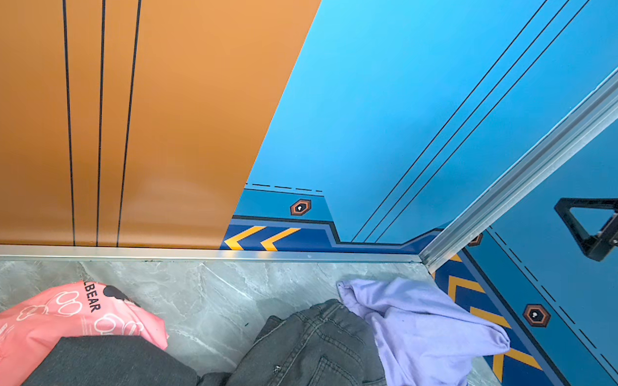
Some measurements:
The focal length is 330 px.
Operator: For the surface at column 327, row 18 and the cloth seen at column 423, row 332, whose distance to the camera is larger?
Robot: cloth seen at column 423, row 332
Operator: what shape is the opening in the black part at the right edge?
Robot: it's roughly triangular.
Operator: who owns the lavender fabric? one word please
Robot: unknown
Operator: Distance from the cloth seen at column 423, row 332 to the surface at column 227, row 353 in cm? Just the number.
Robot: 39.5
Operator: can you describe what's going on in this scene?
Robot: some clothes or fabric items are lying on a grey marbled surface, including a pink one with printing, dark grey ones and a lavender one. behind them are orange and blue panels with dark lines and yellow chevrons. a bit of a black gripper-like part shows at the right edge.
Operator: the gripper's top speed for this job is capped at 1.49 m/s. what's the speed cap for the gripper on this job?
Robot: the cap is 1.49 m/s.
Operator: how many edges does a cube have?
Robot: a cube has 12 edges.
Operator: So how far is the surface at column 544, row 317 from the surface at column 327, row 18 in cm? Just the number.
Robot: 71.8
